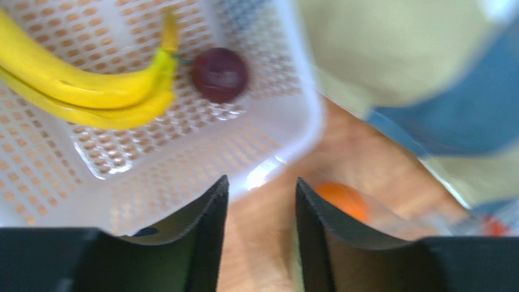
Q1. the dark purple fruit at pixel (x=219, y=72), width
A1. around 5.7 centimetres

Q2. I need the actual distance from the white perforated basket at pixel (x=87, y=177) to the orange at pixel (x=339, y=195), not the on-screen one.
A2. around 30.0 centimetres

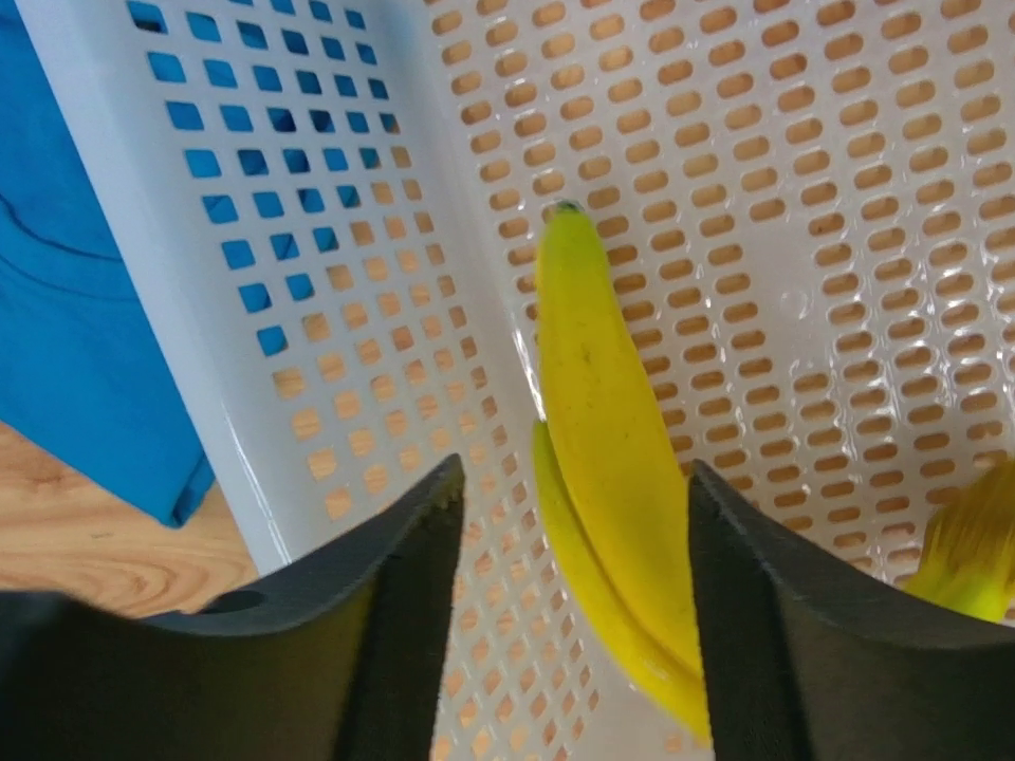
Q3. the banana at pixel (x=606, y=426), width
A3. around 3.1 centimetres

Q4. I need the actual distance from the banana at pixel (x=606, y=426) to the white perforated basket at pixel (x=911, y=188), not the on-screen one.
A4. around 11.5 centimetres

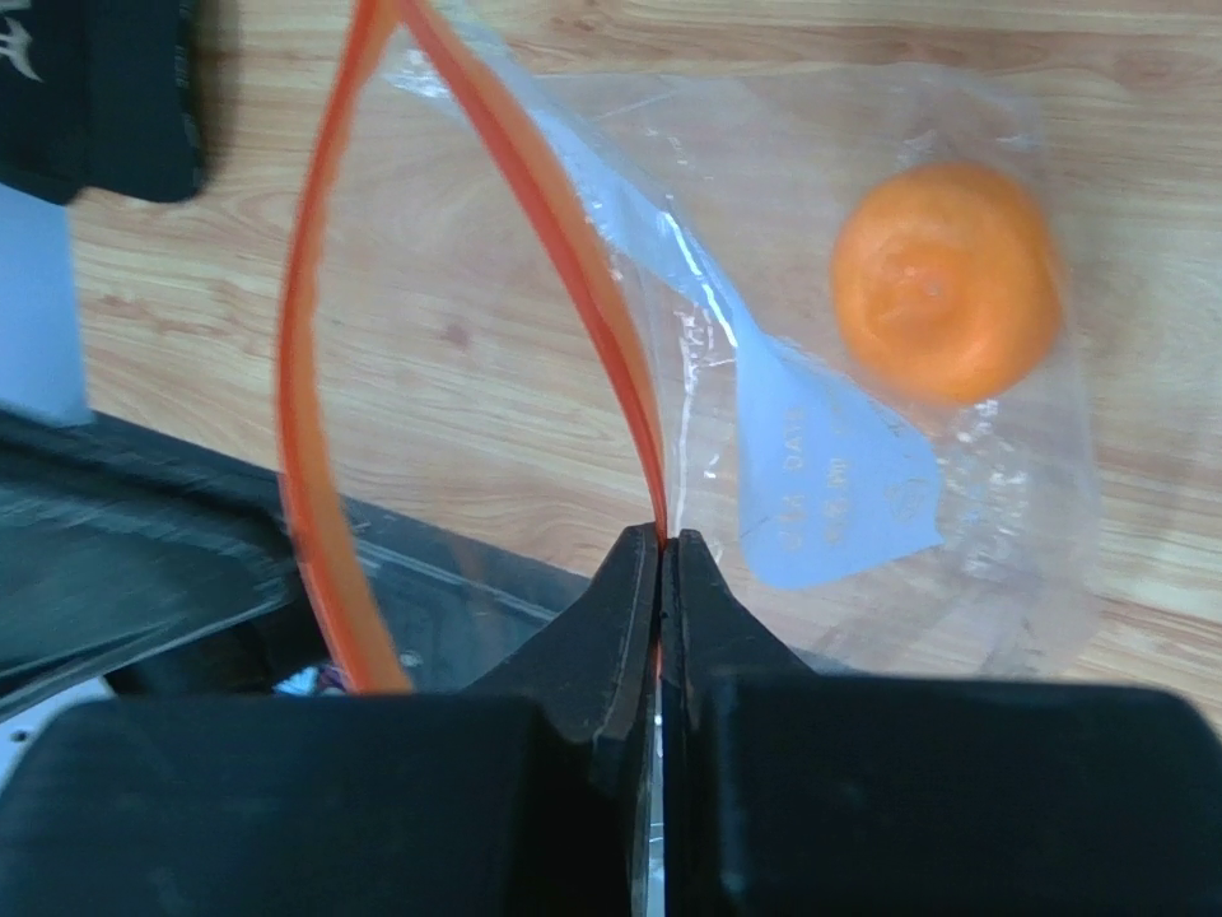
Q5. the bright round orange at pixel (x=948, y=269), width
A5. around 7.5 centimetres

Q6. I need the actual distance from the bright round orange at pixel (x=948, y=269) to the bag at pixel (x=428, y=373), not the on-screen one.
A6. around 29.4 centimetres

